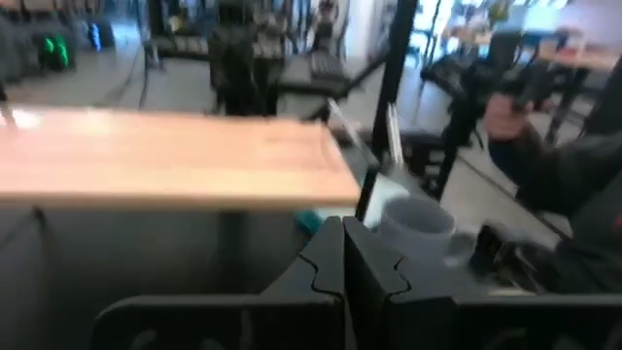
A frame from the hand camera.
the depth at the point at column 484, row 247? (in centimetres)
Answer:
roughly 45.6 centimetres
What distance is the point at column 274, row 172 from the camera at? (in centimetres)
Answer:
roughly 30.7 centimetres
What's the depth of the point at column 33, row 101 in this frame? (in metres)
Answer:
roughly 2.765 metres
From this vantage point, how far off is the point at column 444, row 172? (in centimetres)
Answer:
roughly 89.4 centimetres
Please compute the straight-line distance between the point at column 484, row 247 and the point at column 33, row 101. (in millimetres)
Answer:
roughly 3665 millimetres
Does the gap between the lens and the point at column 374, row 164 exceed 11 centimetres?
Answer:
yes
